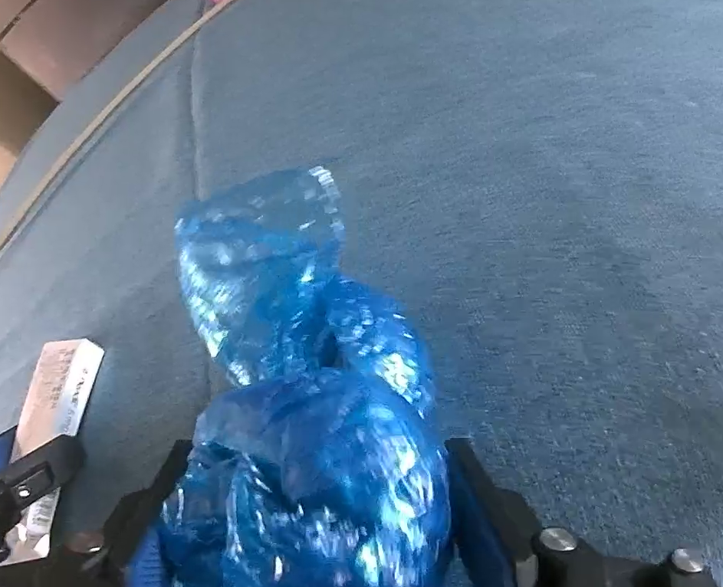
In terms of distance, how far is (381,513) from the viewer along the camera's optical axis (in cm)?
8.0

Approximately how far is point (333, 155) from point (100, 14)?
0.739 metres

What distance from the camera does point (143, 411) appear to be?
180 mm

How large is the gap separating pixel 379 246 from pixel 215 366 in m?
0.078

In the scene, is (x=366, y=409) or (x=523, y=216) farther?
(x=523, y=216)

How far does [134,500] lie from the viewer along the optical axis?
8.4 cm

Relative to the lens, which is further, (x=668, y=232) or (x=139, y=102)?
(x=139, y=102)

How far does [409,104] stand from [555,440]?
0.155m

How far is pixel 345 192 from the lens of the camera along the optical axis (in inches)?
7.50

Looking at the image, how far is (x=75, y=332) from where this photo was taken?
0.767 feet

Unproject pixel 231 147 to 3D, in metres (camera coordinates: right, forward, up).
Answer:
(-0.071, 0.249, 0.083)

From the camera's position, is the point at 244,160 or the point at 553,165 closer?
the point at 553,165

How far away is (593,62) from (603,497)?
17.2cm

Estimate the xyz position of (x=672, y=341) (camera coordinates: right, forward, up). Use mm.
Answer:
(88, 111, -12)

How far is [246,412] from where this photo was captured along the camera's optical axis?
9.5cm

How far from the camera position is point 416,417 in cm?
9.6

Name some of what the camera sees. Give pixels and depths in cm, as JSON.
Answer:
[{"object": "crumpled blue plastic bag", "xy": [309, 458], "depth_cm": 8.3}]

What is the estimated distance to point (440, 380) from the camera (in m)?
0.136
